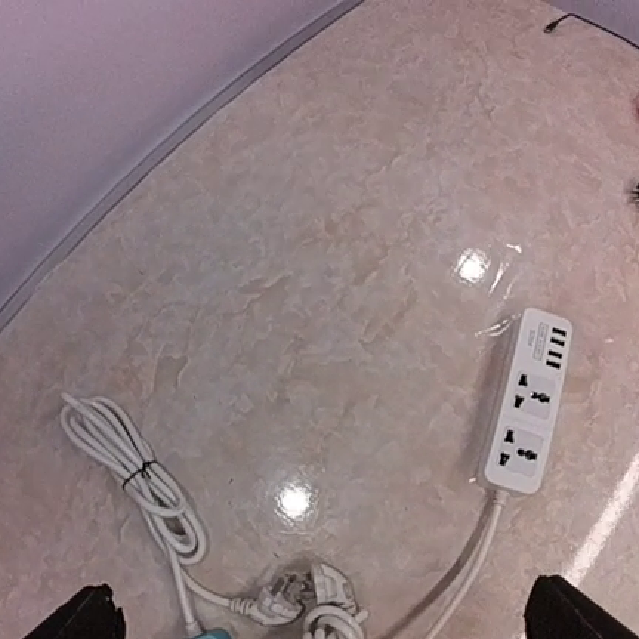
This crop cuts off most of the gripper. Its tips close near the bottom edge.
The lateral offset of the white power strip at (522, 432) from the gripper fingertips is 168 mm to the right.
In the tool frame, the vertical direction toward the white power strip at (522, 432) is down.
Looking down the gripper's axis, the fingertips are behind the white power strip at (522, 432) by 266 mm.
